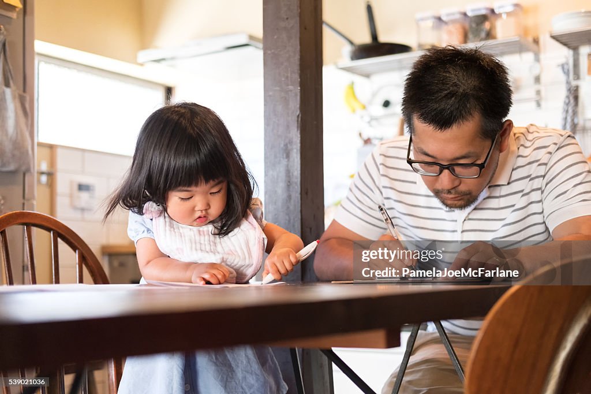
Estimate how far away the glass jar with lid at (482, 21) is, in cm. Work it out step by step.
Opposite edges: (479, 5), (479, 41)
Real size ≈ 20.5 cm
Size in pixels = 41 - 5 = 36 px
Focal length ≈ 710 px
Distance = focal length · real size / size in pixels = 710 · 20.5 / 36 = 404.3 cm
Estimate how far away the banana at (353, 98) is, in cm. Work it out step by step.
Opposite edges: (347, 84), (361, 111)
Real size ≈ 19.8 cm
Size in pixels = √((361 - 347)² + (111 - 84)²) = 30 px
Distance = focal length · real size / size in pixels = 710 · 19.8 / 30 = 468.6 cm
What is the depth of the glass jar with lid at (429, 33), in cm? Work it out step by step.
Opposite edges: (427, 12), (427, 48)
Real size ≈ 21.5 cm
Size in pixels = 48 - 12 = 36 px
Distance = focal length · real size / size in pixels = 710 · 21.5 / 36 = 424.0 cm
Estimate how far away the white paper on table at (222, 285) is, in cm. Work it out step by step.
Opposite edges: (139, 284), (284, 284)
Real size ≈ 26.5 cm
Size in pixels = 284 - 139 = 145 px
Distance = focal length · real size / size in pixels = 710 · 26.5 / 145 = 129.8 cm
